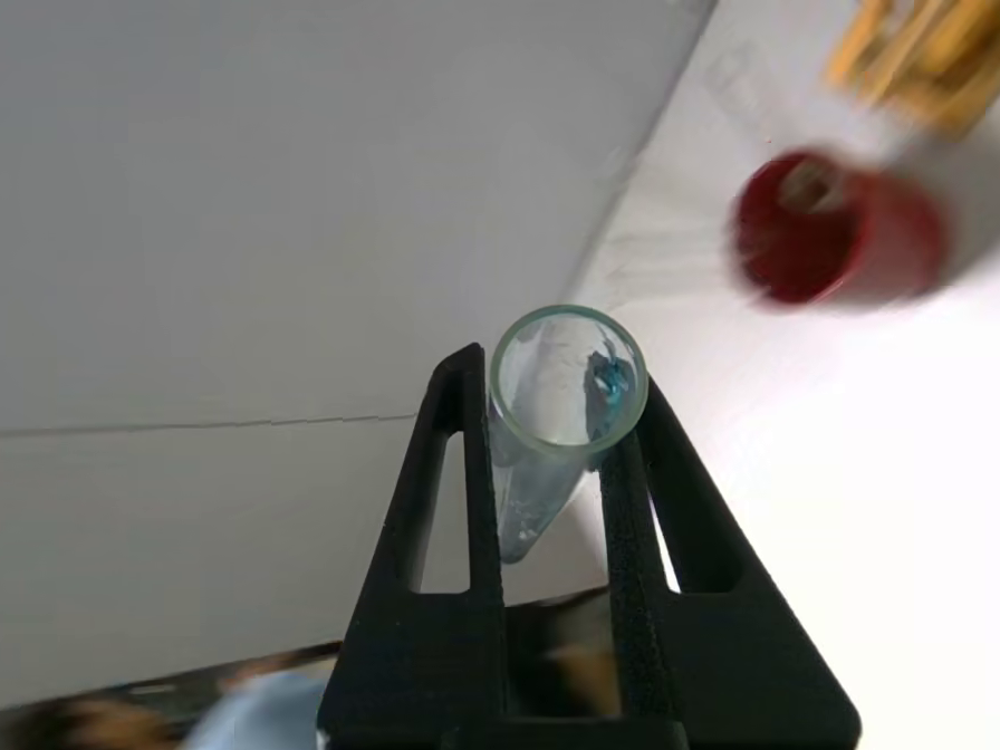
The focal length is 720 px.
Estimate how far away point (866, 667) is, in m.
0.427
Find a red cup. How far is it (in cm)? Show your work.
Pixel: (810, 193)
Opposite edges: (734, 227), (943, 227)
Size in the image = 943 − 734 = 209 px
True size ≈ 10.4 cm
Depth = focal length × true size / size in the image = 720 × 10.4 / 209 = 35.8 cm
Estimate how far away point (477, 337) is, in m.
0.659
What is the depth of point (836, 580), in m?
0.443
